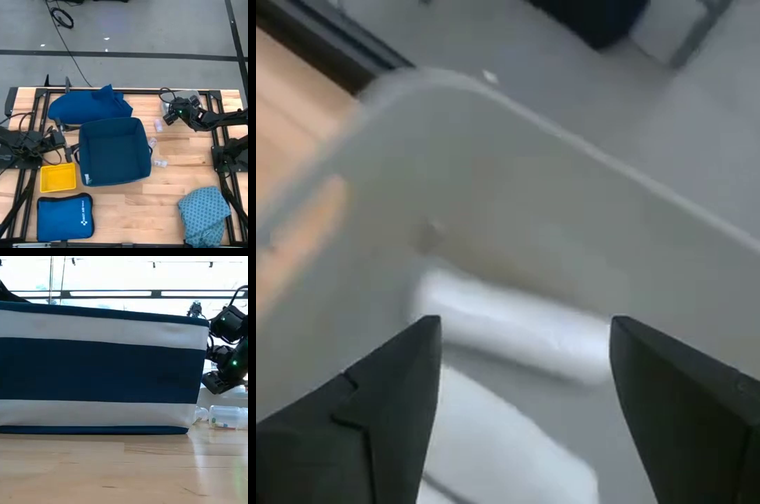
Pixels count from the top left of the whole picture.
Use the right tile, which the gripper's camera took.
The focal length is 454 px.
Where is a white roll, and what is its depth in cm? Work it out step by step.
Pixel: (508, 329)
Endpoints: (503, 359), (523, 293)
Apparent size = √((523 - 503)² + (359 - 293)²) = 69 px
Physical size ≈ 2.8 cm
Distance = focal length · physical size / apparent size = 454 · 2.8 / 69 = 18.4 cm
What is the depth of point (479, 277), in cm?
19.2
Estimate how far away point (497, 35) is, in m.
1.846
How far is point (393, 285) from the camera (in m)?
0.180
